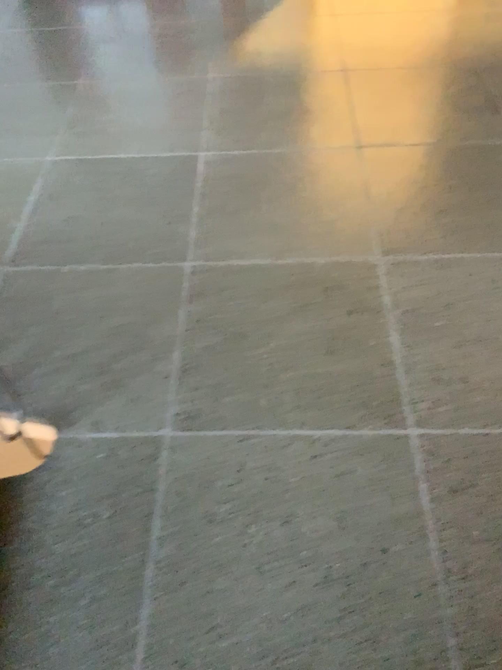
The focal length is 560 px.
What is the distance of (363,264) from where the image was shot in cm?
197

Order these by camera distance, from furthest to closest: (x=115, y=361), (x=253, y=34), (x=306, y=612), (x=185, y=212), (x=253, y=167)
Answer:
(x=253, y=34) → (x=253, y=167) → (x=185, y=212) → (x=115, y=361) → (x=306, y=612)

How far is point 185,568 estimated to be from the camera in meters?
1.34

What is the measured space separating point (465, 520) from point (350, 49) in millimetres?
2586

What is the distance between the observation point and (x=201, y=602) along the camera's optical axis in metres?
1.29

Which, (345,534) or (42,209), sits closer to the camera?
(345,534)

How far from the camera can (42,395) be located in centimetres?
170

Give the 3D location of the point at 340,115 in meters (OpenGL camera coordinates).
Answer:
(0.42, 1.00, -2.62)

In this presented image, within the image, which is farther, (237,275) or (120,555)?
(237,275)

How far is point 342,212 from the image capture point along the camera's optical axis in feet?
7.10

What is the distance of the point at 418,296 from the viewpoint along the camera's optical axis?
6.11 ft

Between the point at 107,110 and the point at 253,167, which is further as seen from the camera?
the point at 107,110

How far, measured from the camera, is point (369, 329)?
1.78 meters

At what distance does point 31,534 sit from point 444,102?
250 centimetres

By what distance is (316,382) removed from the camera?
1.67m

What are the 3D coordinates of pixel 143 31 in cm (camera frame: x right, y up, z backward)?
(-63, 175, -331)

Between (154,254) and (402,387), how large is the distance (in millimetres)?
1013

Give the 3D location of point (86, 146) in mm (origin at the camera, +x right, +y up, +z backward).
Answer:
(-750, 831, -2566)

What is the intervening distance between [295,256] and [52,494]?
1118 mm

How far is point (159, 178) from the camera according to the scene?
238 cm

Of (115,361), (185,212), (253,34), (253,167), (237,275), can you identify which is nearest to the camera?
(115,361)

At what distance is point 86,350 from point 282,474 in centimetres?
75

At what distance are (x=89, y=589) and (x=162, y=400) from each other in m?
0.53
